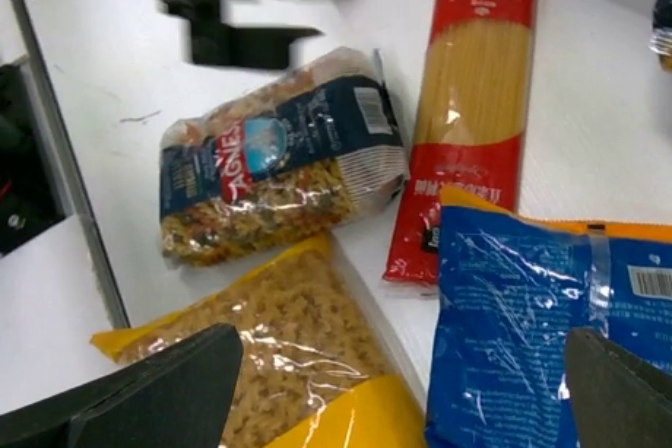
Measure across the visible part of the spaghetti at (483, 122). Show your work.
True size ≈ 8.4 cm
Opposite edges: (416, 111), (524, 130)
Size in the image = √((524 − 416)² + (130 − 111)²) = 110 px
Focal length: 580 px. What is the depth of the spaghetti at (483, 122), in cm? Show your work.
Depth = focal length × true size / size in the image = 580 × 8.4 / 110 = 44.3 cm
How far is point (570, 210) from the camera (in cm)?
41.8
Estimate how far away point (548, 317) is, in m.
0.347
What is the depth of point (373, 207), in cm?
42.0
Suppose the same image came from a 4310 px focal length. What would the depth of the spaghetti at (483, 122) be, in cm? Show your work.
Depth = focal length × true size / size in the image = 4310 × 8.4 / 110 = 329.1 cm
